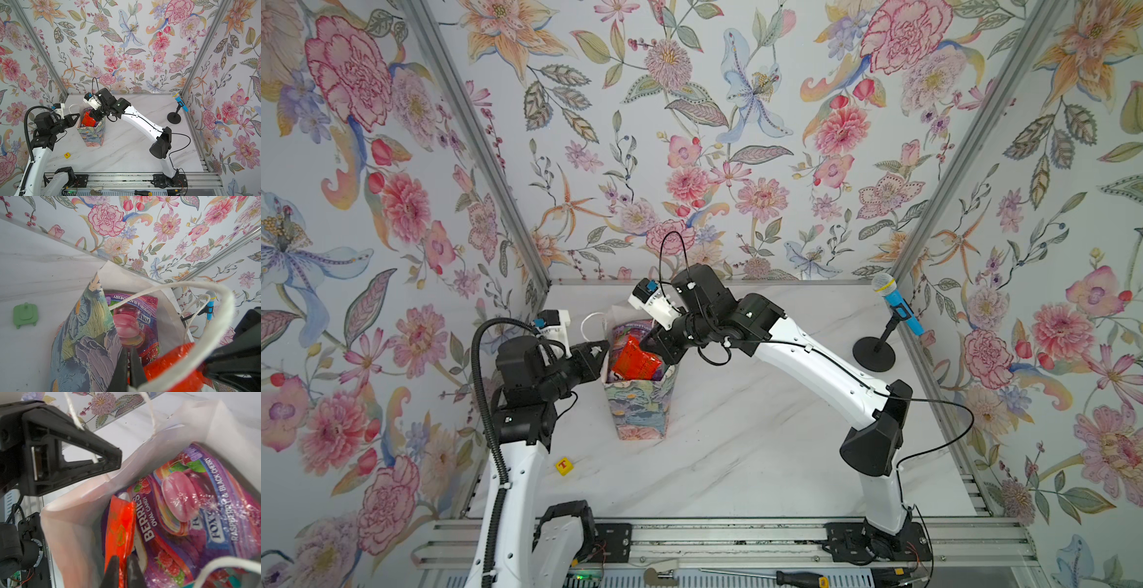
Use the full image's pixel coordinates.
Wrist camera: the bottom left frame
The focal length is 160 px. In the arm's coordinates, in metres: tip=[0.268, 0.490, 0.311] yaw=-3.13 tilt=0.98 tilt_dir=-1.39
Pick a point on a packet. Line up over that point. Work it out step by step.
Packet: pixel (210, 513)
Where the gripper would land: (154, 562)
Offset right in the image ≈ 0.069 m
Offset up in the image ≈ 0.037 m
Image right, in the arm's axes = (cos(yaw), sin(yaw)) = (cos(-3.13), sin(-3.13)) = (-1.000, -0.012)
Image up, in the arm's axes = (-sin(yaw), cos(yaw)) = (0.012, -1.000)
Move = offset right * image right + offset up * image up = 0.069 * (-1.000, -0.012) + 0.037 * (0.012, -1.000) = (-0.069, -0.038) m
Target = tip + move = (0.268, 0.490) + (-0.069, -0.038) = (0.199, 0.452) m
Distance to move = sqrt((-0.069)^2 + (-0.038)^2) = 0.079 m
Already lined up (within 0.02 m)? 0.079 >= 0.02, so no
